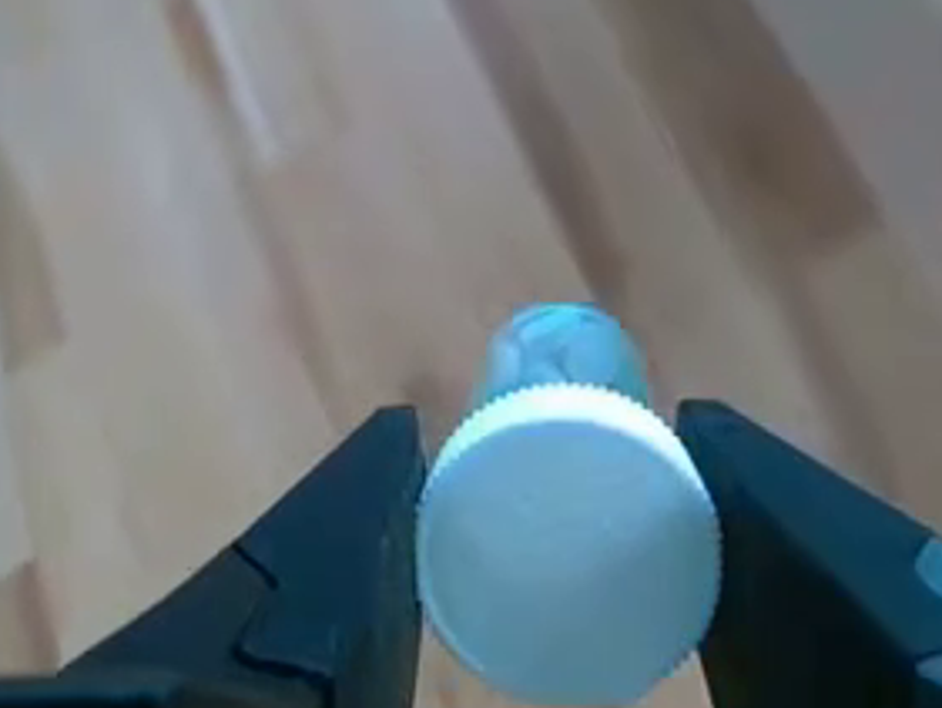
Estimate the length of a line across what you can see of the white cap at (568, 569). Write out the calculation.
Real size ≈ 2.7 cm
Opposite edges: (568, 387), (568, 702)
Size in pixels = 702 - 387 = 315 px
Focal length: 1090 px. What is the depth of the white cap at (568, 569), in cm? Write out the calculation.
Distance = focal length × real size / size in pixels = 1090 × 2.7 / 315 = 9.3 cm
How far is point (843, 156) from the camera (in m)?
0.33
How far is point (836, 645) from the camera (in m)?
0.07
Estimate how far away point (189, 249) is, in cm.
39.7
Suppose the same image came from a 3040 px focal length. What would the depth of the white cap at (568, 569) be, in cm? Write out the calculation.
Distance = focal length × real size / size in pixels = 3040 × 2.7 / 315 = 26.1 cm
